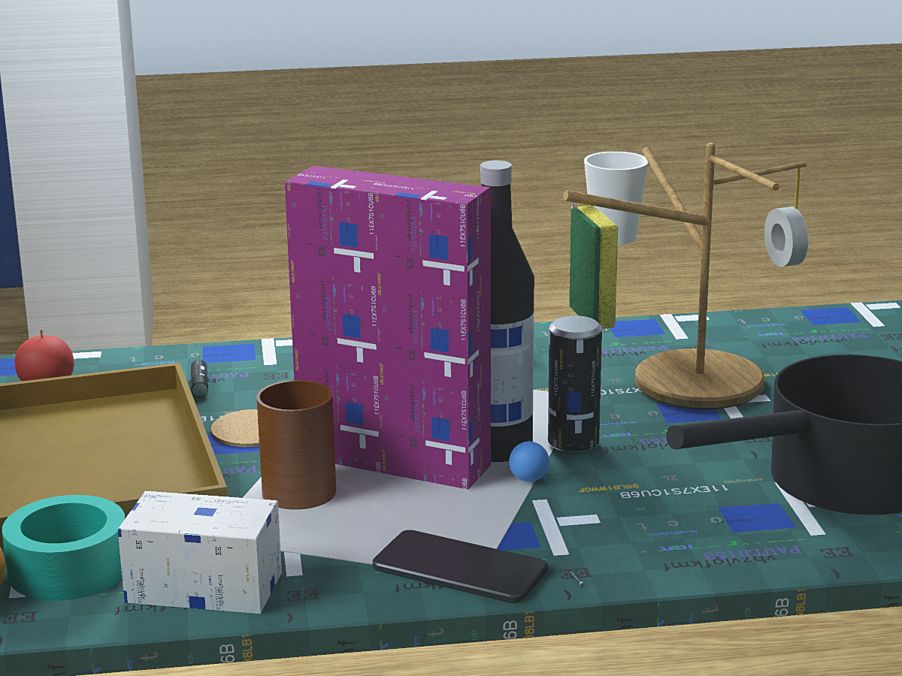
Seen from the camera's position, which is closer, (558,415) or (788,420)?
(788,420)

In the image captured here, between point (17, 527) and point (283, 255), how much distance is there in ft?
9.248

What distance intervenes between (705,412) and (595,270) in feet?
0.719

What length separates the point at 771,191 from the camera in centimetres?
478.4

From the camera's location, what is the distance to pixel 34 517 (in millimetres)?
1580

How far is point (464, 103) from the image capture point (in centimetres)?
569.2

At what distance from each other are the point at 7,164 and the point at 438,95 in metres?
2.059

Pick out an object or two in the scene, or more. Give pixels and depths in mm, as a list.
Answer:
- cup [619,185]: 1990 mm
- mug [297,444]: 1650 mm

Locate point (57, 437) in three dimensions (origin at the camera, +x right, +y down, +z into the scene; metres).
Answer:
(-0.410, 0.104, 1.823)

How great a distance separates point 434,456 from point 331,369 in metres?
0.133

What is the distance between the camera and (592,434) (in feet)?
5.832

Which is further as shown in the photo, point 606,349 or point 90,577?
point 606,349

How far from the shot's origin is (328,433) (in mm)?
1668

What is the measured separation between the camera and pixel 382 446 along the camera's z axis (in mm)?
1734

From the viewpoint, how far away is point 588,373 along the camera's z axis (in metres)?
1.747

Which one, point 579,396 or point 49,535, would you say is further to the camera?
point 579,396

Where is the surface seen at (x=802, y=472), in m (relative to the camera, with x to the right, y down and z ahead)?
(0.336, 0.129, 1.674)

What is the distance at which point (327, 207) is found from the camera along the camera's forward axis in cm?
166.1
